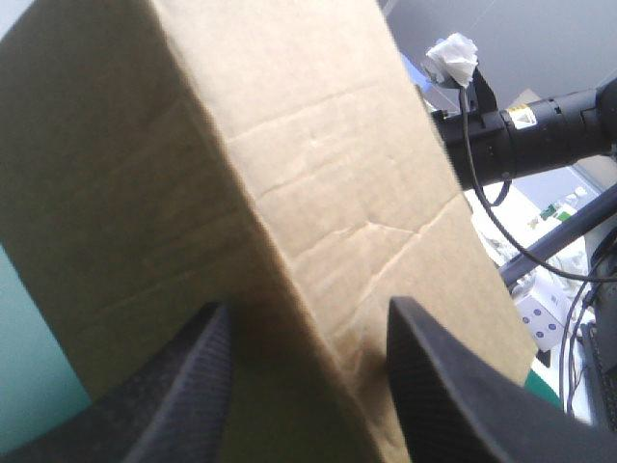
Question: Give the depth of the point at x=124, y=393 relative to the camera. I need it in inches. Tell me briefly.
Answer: 3.1 inches, roughly.

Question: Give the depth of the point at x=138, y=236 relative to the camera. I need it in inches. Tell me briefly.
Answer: 5.2 inches, roughly.

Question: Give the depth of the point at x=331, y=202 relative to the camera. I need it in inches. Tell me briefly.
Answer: 5.4 inches, roughly.

